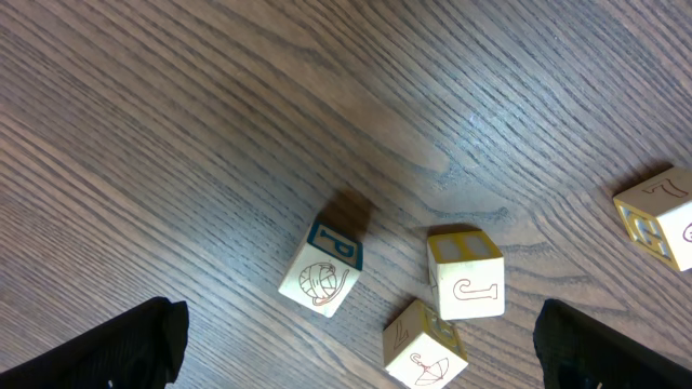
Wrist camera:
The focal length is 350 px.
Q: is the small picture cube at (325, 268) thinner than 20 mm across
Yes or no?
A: No
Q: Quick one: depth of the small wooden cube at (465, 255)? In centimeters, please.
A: 16.1 cm
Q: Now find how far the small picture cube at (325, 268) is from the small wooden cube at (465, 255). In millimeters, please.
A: 64 mm
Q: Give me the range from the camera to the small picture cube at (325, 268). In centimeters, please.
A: 16.1 cm
